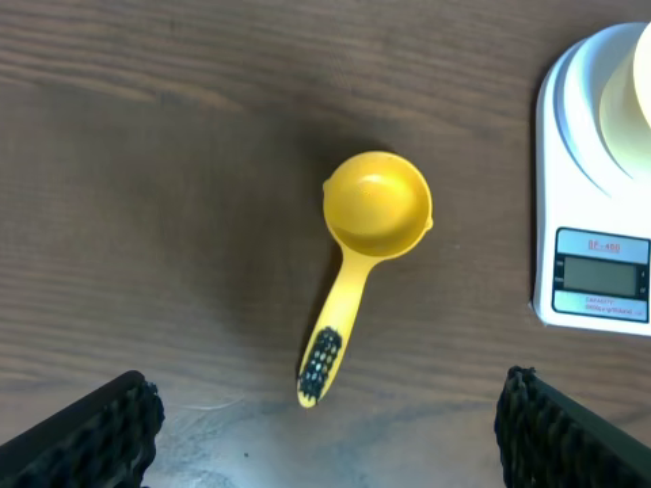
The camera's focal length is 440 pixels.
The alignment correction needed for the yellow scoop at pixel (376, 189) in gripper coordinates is 0.028 m right and 0.022 m down.
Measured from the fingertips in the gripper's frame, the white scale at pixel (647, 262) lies 0.207 m right, 0.065 m down and 0.182 m forward.
